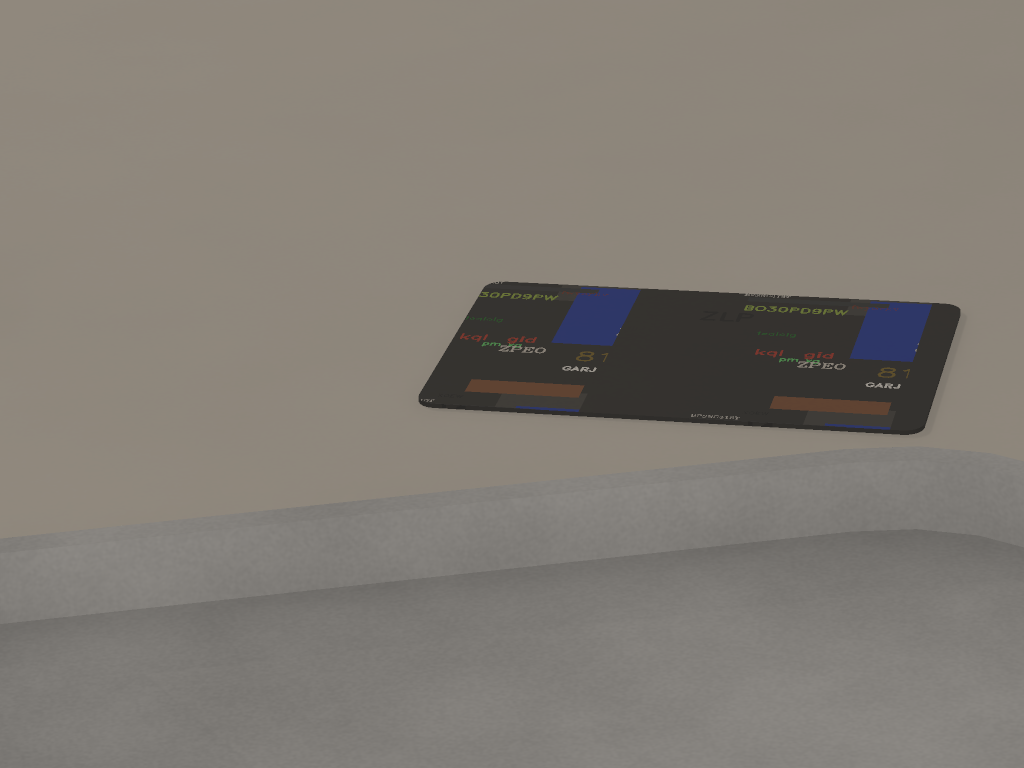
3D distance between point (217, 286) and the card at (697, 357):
9.6 centimeters.
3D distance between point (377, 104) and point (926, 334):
16.4 centimeters.
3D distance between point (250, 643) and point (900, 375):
14.0 centimeters.
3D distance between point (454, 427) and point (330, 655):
8.7 centimeters.
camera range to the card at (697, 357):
67.8 centimeters.
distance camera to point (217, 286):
71.8 centimeters.
